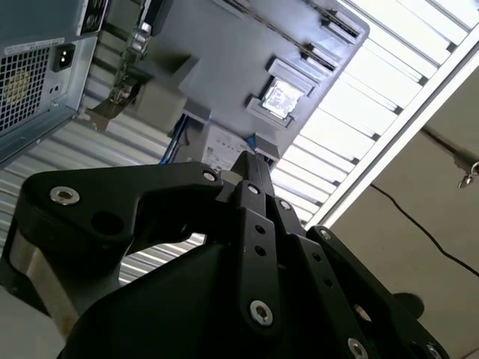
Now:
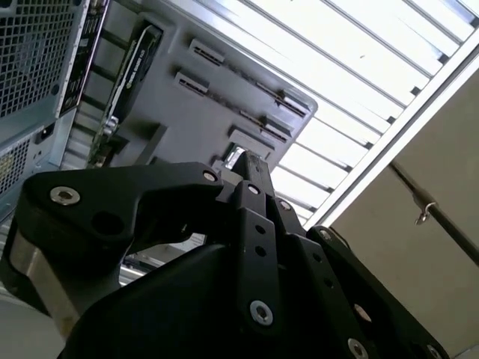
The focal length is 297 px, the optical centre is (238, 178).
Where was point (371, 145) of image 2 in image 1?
[426, 80]
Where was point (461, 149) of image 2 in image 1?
out of view
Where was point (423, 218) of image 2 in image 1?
[468, 181]
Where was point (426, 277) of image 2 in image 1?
[445, 266]
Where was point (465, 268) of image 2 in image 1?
out of view
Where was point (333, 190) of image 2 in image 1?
[379, 137]
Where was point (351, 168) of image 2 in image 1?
[401, 109]
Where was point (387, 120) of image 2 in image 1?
[447, 48]
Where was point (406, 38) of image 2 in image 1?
out of view
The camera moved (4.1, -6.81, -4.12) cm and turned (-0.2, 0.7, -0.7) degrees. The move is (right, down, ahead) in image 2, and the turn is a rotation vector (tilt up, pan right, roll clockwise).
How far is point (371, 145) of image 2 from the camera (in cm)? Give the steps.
Same point in image 1: (426, 80)
Lens distortion: small
Without the rotation = (426, 80) rotated by (0.2, -0.7, 0.7) degrees = (422, 82)
Disparity in y = 82 − 145 = -63 px
Pixels from centre = 82 − 178 = -96 px
Depth = (focal length × move down − pixels from centre × move ahead) / disparity = (297 × (-6.81) − (-96) × (-4.12)) / (-63) = (-2022.57 − 395.52) / (-63) = -2418.09 / (-63) = 38.4 cm
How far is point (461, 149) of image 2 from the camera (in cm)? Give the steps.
Same point in image 1: out of view, so can't triangulate
Depth ≈ 101.5 cm
